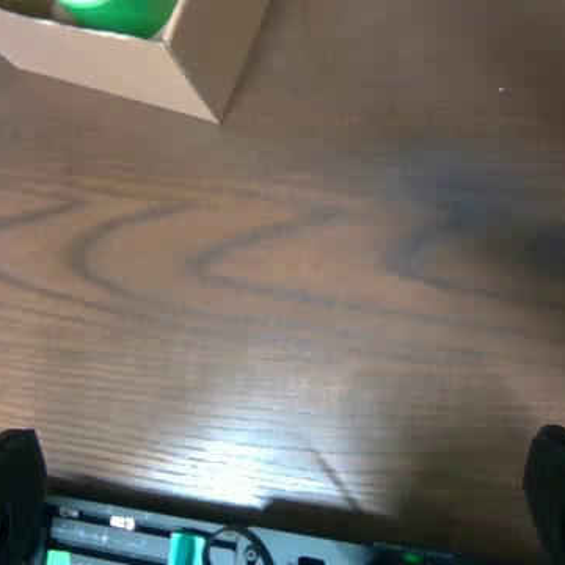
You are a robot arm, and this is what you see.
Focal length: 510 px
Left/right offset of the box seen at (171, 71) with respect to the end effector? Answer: Left by 68 mm.
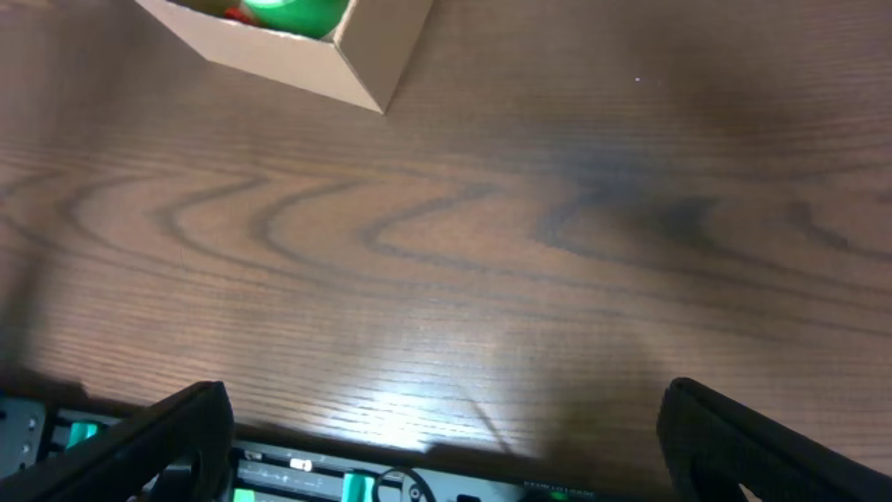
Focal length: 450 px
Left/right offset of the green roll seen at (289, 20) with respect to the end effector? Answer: Left by 126 mm.
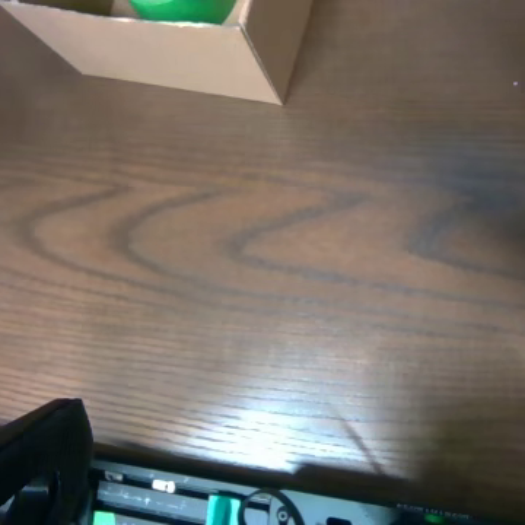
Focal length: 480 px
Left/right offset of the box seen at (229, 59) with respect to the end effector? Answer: Left by 55 mm.
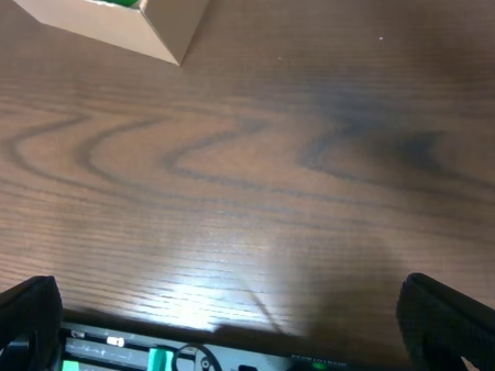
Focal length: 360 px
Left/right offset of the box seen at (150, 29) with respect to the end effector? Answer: Left by 68 mm.
